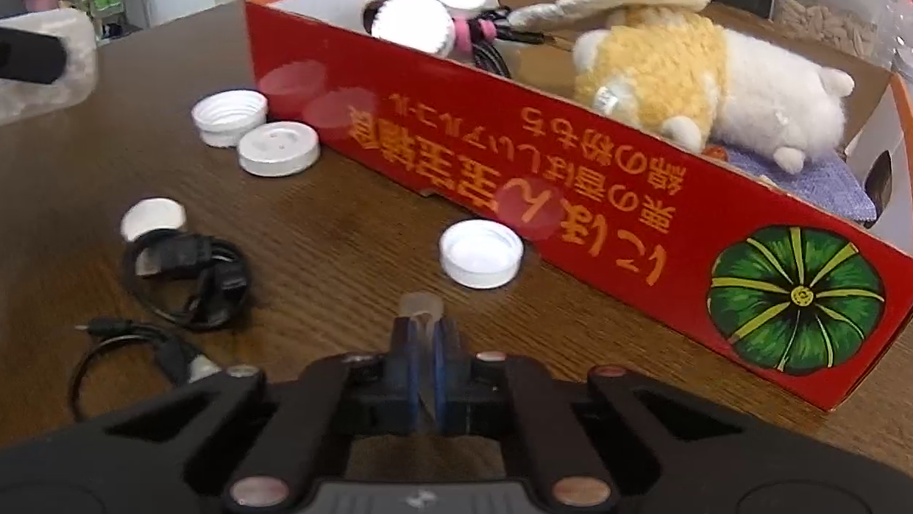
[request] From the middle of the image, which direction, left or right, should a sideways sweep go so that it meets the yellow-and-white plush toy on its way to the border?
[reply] right
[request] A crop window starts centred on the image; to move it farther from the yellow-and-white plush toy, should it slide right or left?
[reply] left
